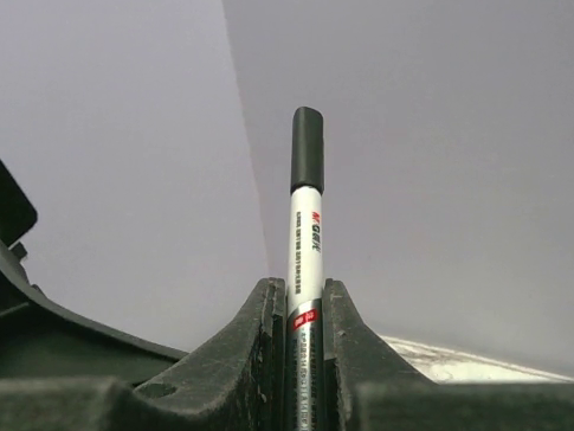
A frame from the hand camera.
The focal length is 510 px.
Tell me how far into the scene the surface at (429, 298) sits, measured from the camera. around 73.2cm
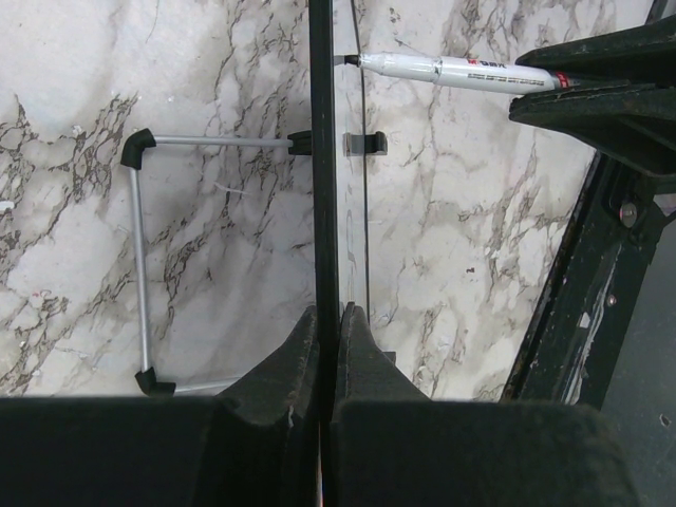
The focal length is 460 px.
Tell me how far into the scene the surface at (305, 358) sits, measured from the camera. around 9.7cm
